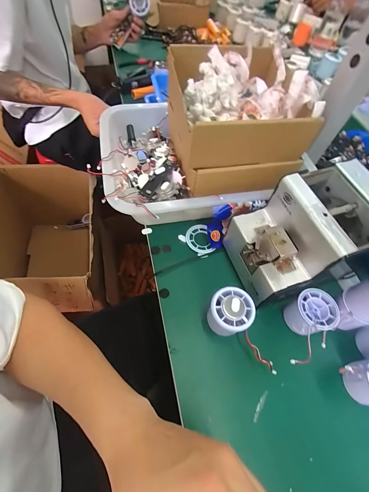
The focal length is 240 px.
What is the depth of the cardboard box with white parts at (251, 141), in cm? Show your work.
Edge pixels: (168, 120), (324, 121)
Physical size ≈ 25.4 cm
Size in the image = √((324 − 168)² + (121 − 120)²) = 156 px
Depth = focal length × physical size ÷ size in the image = 240 × 25.4 ÷ 156 = 39.1 cm
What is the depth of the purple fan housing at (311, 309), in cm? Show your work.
Edge pixels: (283, 312), (340, 312)
Physical size ≈ 8.2 cm
Size in the image = 340 − 283 = 57 px
Depth = focal length × physical size ÷ size in the image = 240 × 8.2 ÷ 57 = 34.5 cm
